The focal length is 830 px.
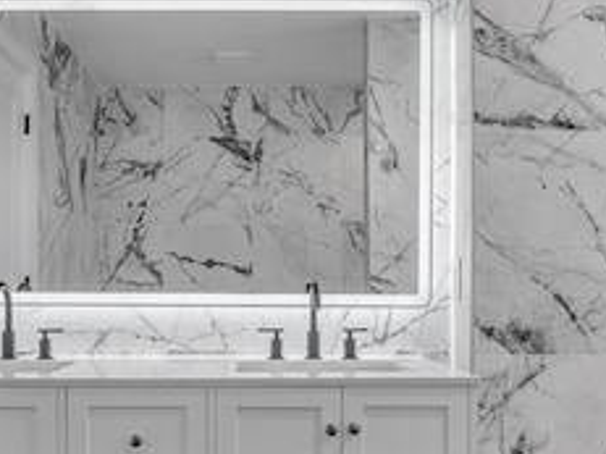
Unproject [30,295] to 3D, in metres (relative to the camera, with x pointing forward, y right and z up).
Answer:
(2.39, -0.81, -0.20)

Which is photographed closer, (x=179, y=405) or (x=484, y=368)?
(x=179, y=405)

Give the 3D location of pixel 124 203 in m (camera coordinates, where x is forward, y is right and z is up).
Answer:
(2.41, -0.53, 0.07)

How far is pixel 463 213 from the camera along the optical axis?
237 cm

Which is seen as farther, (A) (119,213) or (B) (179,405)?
(A) (119,213)

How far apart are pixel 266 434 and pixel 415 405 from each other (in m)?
0.35

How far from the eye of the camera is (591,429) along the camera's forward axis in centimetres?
224

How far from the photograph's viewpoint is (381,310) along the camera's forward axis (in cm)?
247

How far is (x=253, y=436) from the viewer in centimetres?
185

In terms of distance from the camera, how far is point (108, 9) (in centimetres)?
247

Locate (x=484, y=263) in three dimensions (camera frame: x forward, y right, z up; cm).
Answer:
(226, 48, -10)

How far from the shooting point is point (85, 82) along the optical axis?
2431mm

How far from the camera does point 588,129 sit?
2.31 m

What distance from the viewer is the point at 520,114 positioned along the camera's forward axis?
7.57ft

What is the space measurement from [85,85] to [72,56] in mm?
100

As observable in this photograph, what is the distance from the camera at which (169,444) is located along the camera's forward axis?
183cm

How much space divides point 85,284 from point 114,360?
0.25m

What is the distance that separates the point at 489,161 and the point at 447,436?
2.57 feet

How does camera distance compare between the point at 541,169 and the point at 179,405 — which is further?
the point at 541,169

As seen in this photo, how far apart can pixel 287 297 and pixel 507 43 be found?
929 mm

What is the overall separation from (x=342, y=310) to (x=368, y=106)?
61cm
